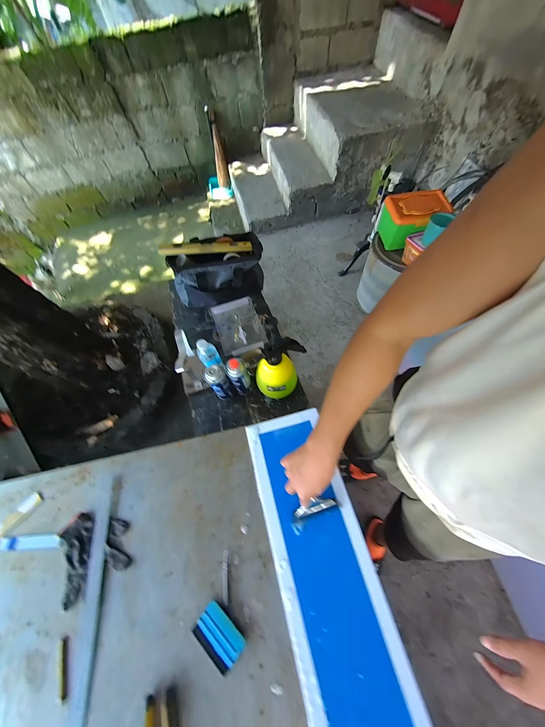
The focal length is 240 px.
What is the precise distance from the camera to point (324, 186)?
1.928 metres

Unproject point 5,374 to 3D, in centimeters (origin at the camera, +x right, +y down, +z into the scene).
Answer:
(-174.0, 6.9, 158.2)

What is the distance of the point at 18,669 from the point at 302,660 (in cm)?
56.8

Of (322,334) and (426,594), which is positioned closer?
(426,594)

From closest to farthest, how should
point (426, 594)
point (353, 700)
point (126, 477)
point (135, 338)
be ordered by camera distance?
1. point (353, 700)
2. point (126, 477)
3. point (426, 594)
4. point (135, 338)

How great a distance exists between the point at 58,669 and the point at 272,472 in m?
0.552

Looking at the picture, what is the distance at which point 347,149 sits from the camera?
169.5cm

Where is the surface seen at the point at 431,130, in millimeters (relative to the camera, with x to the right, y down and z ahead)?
(1127, -1645, 1715)

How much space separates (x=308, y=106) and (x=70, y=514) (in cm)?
296.4

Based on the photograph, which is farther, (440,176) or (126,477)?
(440,176)

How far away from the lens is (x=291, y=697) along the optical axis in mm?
449

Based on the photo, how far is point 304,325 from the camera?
1687 mm

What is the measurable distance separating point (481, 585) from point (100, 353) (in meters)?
2.172

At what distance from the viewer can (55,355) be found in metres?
1.198

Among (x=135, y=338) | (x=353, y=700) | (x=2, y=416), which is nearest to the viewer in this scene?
(x=353, y=700)

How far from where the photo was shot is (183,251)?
1.007m

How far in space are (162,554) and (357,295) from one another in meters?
1.701

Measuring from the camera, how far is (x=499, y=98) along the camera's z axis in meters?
1.321

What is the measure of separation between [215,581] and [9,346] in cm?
126.6

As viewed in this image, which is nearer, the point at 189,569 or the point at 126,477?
the point at 189,569

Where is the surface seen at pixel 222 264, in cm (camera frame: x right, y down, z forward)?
(-20.1, -39.7, 97.8)

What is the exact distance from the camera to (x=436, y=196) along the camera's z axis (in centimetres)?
119.4

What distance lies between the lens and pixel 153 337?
5.247 feet
